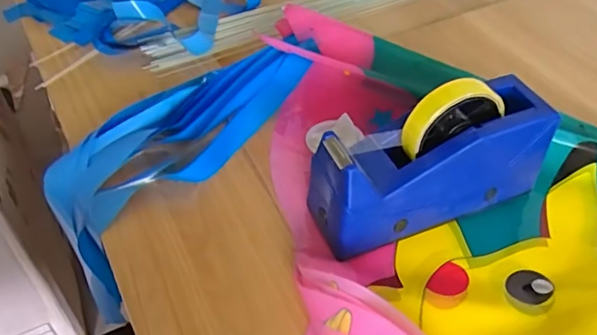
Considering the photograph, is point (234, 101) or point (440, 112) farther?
point (234, 101)

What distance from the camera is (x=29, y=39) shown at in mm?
695

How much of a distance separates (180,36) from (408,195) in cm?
41.7

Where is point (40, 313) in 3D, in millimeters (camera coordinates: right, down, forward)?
(-392, 222, 809)

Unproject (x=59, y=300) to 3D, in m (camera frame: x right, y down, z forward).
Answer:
(-0.372, 0.208, 0.828)

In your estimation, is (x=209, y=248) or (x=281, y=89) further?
(x=281, y=89)

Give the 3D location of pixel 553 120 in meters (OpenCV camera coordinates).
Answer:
(0.209, -0.039, 0.422)

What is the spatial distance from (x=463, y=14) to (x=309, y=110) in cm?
30.7

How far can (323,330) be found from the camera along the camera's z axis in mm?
368

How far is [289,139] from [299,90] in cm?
6.0

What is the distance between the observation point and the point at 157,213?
47.3 cm

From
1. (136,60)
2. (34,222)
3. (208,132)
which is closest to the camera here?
(208,132)

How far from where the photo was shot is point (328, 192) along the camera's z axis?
0.412 m

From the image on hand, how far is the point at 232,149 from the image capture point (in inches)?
21.06

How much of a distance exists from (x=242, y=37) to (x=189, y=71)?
0.313ft

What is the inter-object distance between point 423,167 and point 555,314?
0.485 feet

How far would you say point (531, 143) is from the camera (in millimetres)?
431

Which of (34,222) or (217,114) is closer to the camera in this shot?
(217,114)

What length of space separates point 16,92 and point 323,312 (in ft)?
2.986

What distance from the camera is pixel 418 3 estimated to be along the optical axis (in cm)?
72.6

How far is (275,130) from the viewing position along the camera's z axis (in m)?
0.554

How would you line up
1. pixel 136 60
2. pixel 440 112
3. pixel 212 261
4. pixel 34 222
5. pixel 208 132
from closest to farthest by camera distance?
pixel 440 112, pixel 212 261, pixel 208 132, pixel 136 60, pixel 34 222

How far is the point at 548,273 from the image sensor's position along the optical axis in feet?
1.389
